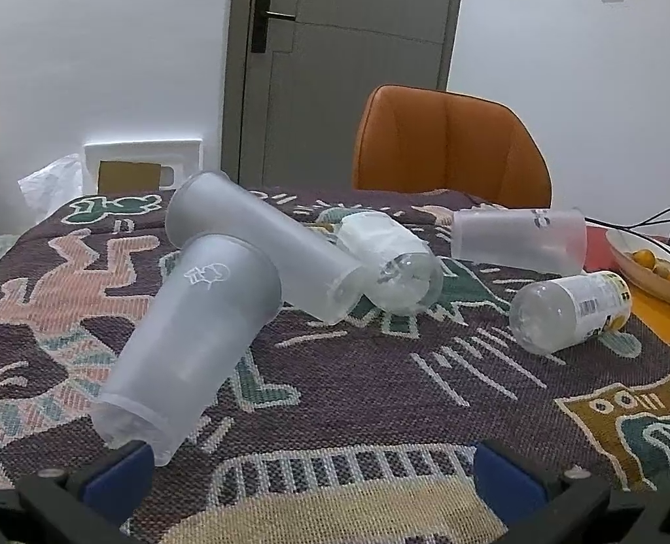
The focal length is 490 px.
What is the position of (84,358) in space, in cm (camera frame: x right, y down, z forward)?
(-17.7, 5.8, 30.8)

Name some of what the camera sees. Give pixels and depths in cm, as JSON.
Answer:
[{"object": "orange chair", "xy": [452, 140], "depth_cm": 98.8}, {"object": "grey door", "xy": [354, 23], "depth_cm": 165.1}]

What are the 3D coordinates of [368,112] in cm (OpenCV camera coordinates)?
(6.5, -30.6, 89.8)

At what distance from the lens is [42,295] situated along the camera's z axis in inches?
14.35

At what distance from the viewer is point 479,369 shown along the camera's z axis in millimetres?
360

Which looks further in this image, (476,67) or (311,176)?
(311,176)

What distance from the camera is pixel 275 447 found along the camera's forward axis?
0.874 ft

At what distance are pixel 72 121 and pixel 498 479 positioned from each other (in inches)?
72.30

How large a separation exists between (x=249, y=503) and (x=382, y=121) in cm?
79.2

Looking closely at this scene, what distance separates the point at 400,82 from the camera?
70.92 inches

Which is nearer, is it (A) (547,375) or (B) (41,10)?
(A) (547,375)

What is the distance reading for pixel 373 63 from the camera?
1.744 metres

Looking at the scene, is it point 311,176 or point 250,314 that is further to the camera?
point 311,176

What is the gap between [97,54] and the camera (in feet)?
4.768

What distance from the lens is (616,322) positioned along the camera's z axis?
1.294 feet

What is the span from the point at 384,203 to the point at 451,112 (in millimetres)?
438

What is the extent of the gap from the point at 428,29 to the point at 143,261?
1.684 meters

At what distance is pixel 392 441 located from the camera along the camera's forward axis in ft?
0.931
